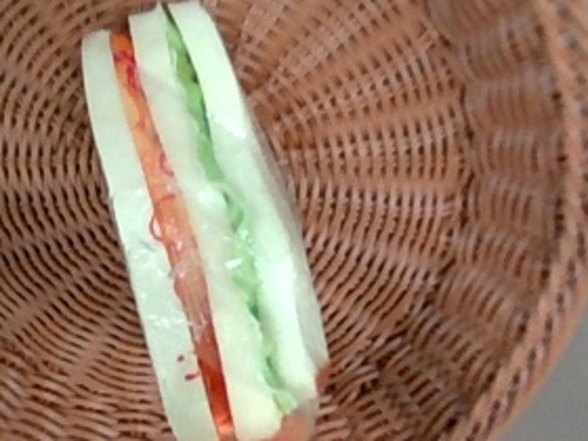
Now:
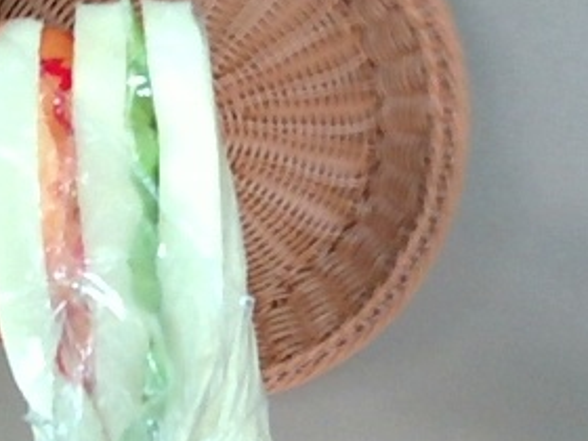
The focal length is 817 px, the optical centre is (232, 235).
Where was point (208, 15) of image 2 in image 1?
[215, 14]
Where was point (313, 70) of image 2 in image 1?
[367, 65]
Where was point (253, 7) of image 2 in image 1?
out of view
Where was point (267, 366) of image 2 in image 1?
out of view
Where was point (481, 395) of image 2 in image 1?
out of view
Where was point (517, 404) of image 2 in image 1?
out of view
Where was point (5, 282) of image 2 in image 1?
moved
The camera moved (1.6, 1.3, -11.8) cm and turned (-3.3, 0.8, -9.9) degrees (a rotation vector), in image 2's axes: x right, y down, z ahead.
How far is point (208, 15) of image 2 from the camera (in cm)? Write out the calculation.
Match in image 1: (215, 14)
Lens distortion: small
Without the rotation = (215, 14) rotated by (3.3, -0.8, 9.9) degrees = (246, -38)
Disparity in y = -38 - 15 = -53 px
Pixels from centre = -38 - 235 = -273 px
Depth = (focal length × move down - pixels from centre × move ahead) / disparity = (817 × 1.3 - (-273) × (-11.8)) / (-53) = (1062.1 - 3221.4) / (-53) = -2159.3 / (-53) = 40.7 cm
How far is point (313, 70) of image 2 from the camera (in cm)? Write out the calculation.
Match in image 1: (367, 65)
Lens distortion: small
Without the rotation = (367, 65) rotated by (3.3, -0.8, 9.9) degrees = (389, 41)
Disparity in x = 389 - 313 = 76 px
Pixels from centre = 389 - 232 = 157 px
Depth = (focal length × move right - pixels from centre × move ahead) / disparity = (817 × 1.6 - 157 × (-11.8)) / 76 = (1307.2 - (-1852.6)) / 76 = 3159.8 / 76 = 41.6 cm
